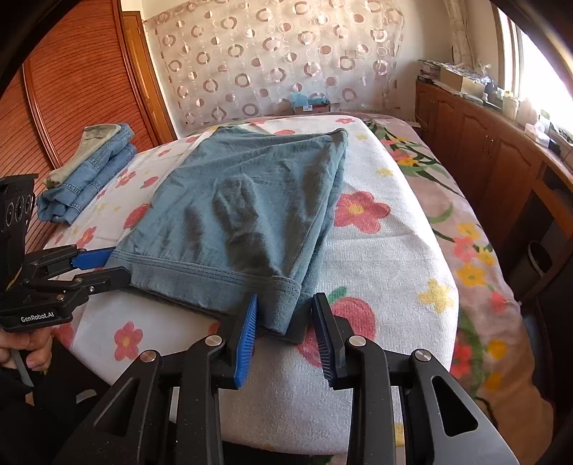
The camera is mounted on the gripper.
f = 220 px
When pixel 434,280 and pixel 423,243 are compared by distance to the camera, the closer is pixel 434,280.
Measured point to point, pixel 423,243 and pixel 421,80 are 204 centimeters apart.
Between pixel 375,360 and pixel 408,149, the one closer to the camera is pixel 375,360.
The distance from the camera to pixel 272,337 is 13 centimeters.
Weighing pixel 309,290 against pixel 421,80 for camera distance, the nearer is pixel 309,290.
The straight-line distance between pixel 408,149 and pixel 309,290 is 98 centimeters.
